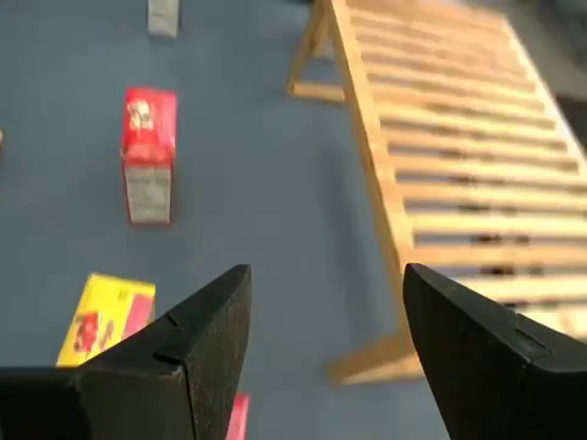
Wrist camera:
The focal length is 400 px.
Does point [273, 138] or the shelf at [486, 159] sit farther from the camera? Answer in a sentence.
Ranking point [273, 138] and the shelf at [486, 159] by depth, the farther comes out as point [273, 138].
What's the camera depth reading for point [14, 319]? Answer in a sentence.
The range from the camera to point [14, 319] is 32.8 cm.
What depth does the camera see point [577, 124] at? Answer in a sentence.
The distance from the camera to point [577, 124] is 232.4 cm.
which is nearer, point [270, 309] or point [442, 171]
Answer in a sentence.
Between point [270, 309] and point [442, 171], the one closer to the camera is point [442, 171].
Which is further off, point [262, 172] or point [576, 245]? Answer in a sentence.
Between point [576, 245] and point [262, 172], the one that lies farther from the camera is point [262, 172].
